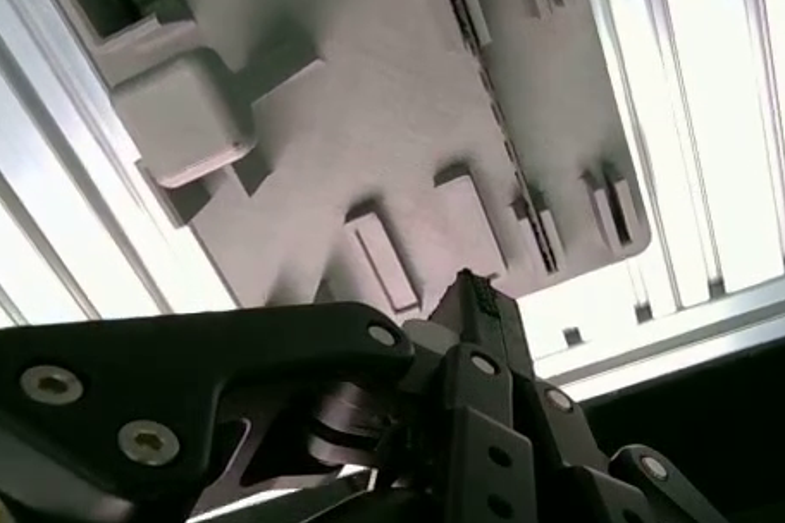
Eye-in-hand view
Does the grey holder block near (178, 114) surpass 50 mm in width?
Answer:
No
